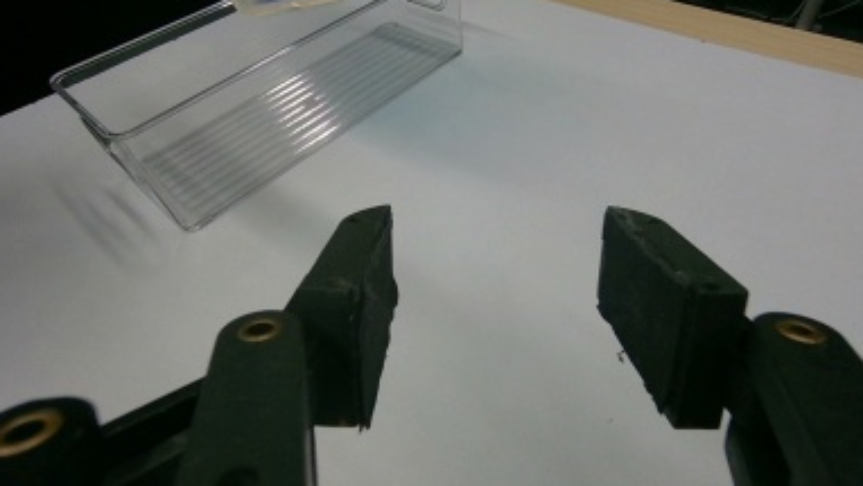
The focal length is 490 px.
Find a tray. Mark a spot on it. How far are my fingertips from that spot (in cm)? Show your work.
Where the fingertips would meet: at (494, 251), depth: about 11.2 cm
Tray: at (254, 118), depth: about 36.0 cm
Ahead = object depth - fingertip depth = 36.0 - 11.2 = 24.8 cm
Right of the fingertips: about -15.6 cm
Down from the fingertips: about -8.0 cm
Straight-line distance = sqrt(ahead^2 + right^2 + down^2) = sqrt(24.8^2 + (-15.6)^2 + (-8.0)^2) = 30.4 cm
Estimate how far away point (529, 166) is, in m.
0.301
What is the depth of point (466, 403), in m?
0.206
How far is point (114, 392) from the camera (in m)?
0.224
